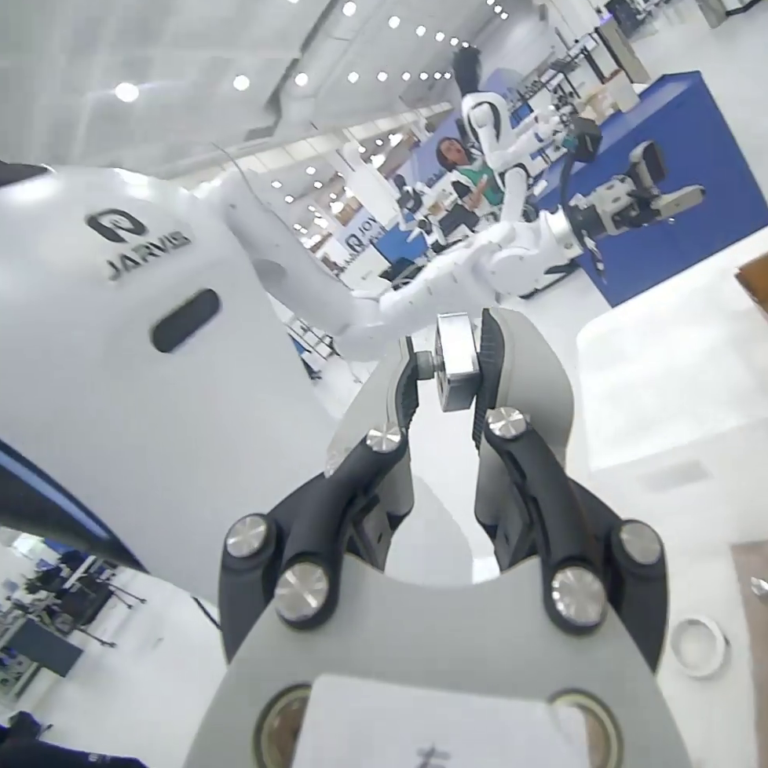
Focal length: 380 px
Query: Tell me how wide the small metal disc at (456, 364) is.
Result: 0.5 inches
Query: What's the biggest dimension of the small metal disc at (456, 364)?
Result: 1.3 inches
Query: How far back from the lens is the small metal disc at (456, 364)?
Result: 4.7 inches
